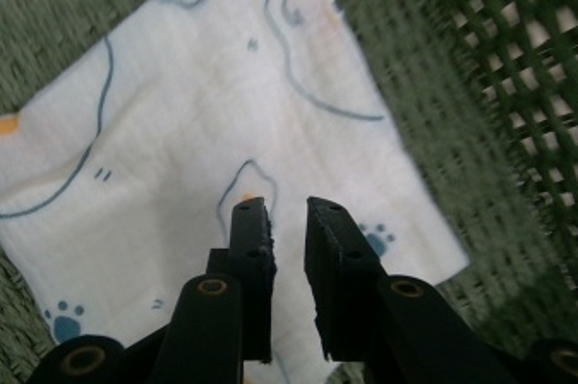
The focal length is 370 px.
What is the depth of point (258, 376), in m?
0.15
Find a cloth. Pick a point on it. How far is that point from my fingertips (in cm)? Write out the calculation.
Where the fingertips would meet: pixel (287, 227), depth ≈ 11.2 cm
Cloth: pixel (216, 108), depth ≈ 13.4 cm
Forward = object depth − fingertip depth = 13.4 − 11.2 = 2.2 cm
Right of the fingertips ≈ -2.3 cm
Down from the fingertips ≈ -4.1 cm
Total distance = √(forward² + right² + down²) = √(2.2² + (-2.3)² + (-4.1)²) = 5.2 cm
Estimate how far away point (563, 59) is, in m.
0.13
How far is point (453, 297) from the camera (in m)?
0.17
